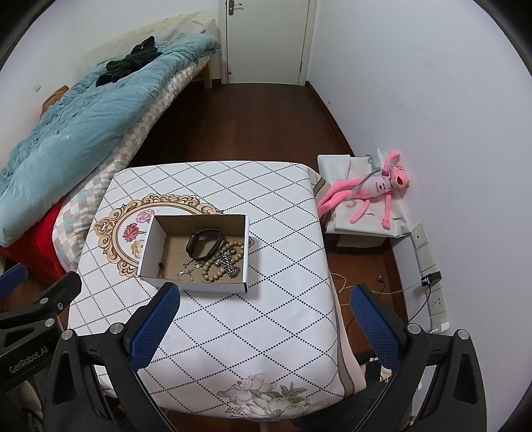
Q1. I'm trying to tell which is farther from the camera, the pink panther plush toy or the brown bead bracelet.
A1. pink panther plush toy

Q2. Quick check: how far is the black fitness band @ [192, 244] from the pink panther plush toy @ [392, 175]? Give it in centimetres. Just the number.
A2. 74.8

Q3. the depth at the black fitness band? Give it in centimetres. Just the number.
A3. 35.5

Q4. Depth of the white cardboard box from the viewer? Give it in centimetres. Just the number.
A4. 37.4

